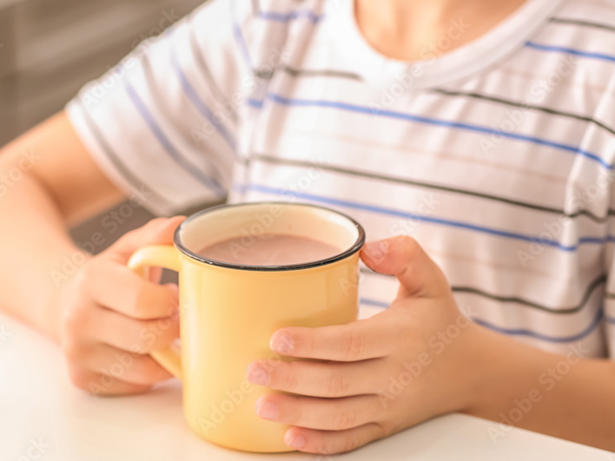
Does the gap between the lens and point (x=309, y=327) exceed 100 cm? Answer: No.
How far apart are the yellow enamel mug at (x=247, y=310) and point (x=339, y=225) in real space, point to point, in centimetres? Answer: 5.9 cm.
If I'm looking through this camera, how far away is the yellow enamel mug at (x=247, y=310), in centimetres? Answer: 56.4 cm.
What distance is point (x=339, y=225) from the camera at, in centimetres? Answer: 59.0 cm.
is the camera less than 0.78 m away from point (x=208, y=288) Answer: Yes.
